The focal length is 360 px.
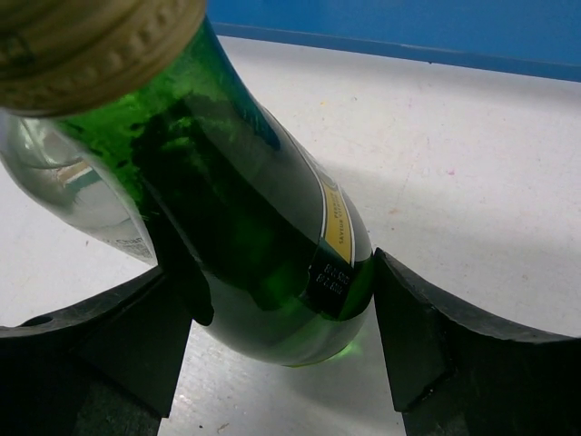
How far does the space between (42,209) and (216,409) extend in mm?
194

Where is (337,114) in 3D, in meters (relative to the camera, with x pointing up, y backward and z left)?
(0.067, -0.239, -0.026)

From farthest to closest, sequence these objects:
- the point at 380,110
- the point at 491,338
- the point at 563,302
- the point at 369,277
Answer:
the point at 380,110 > the point at 563,302 > the point at 369,277 > the point at 491,338

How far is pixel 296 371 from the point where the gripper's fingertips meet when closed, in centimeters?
6.8

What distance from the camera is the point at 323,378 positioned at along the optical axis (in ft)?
0.579

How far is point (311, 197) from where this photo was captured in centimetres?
10.3

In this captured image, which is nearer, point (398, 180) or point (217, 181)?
point (217, 181)

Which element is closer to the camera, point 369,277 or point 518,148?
point 369,277

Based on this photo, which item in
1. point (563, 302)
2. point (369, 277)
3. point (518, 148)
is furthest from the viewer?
point (518, 148)

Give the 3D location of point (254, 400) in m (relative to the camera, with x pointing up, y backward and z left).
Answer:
(-0.093, -0.179, 0.022)

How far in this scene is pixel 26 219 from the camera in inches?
10.10

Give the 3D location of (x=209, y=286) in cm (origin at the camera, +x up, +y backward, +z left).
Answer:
(-1.9, -9.6, 2.4)

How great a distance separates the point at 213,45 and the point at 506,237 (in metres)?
0.177

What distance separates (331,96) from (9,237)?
0.250 meters

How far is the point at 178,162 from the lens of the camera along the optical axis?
0.072m

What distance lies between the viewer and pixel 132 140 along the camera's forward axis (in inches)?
2.60

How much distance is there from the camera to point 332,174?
0.727ft

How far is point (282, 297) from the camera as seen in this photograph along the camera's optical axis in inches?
4.00

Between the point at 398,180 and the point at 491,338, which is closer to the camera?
the point at 491,338

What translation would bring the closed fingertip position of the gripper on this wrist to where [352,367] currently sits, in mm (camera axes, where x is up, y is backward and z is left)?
(-57, -27, -32)

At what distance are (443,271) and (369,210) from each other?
52 mm

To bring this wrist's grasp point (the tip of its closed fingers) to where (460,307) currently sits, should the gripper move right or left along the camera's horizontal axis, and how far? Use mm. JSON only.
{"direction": "right", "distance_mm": 45}

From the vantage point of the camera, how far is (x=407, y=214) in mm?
202

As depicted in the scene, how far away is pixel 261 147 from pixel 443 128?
0.558 ft

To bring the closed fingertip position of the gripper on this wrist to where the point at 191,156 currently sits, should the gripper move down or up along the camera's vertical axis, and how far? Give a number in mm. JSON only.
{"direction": "up", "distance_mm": 30}

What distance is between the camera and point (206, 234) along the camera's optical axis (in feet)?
0.277

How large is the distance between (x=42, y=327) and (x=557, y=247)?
213 millimetres
